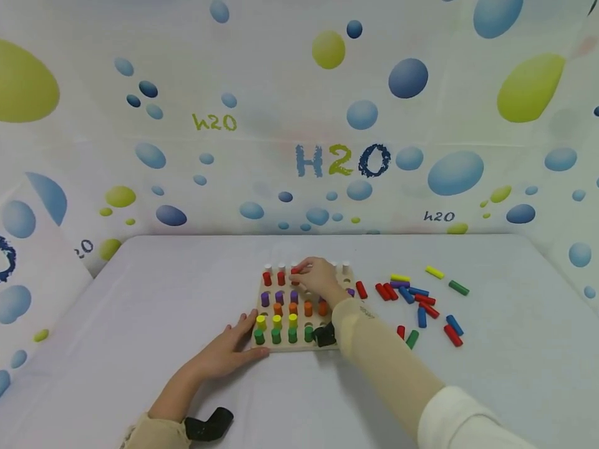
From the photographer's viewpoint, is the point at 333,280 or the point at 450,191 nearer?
the point at 333,280

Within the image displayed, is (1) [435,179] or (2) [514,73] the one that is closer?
(2) [514,73]

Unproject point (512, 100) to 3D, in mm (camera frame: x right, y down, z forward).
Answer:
(394, -256, 505)

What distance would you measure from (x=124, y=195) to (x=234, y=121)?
31.8 cm

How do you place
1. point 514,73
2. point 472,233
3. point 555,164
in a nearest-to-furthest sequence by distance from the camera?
1. point 514,73
2. point 555,164
3. point 472,233

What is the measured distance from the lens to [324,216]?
73.9 cm

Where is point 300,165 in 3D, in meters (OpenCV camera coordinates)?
(0.003, -0.136, 0.627)

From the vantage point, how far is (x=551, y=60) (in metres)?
0.455

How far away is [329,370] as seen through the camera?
0.474m

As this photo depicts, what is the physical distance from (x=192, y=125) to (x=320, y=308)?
44.5 cm

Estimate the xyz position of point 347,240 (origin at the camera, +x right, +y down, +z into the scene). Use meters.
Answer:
(0.124, 0.044, 0.755)

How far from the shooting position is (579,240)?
575 millimetres

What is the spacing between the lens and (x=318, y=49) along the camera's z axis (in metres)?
0.471

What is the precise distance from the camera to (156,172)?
2.207 feet

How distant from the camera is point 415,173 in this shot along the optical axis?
63.7 cm

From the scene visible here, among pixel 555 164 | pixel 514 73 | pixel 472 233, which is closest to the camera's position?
pixel 514 73

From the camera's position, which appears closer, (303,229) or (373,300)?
(373,300)

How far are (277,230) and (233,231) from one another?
107 mm

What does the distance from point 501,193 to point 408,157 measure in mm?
278

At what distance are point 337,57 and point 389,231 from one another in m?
0.464

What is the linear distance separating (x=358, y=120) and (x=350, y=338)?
1.393ft

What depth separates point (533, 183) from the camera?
0.648 m

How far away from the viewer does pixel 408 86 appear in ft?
1.664
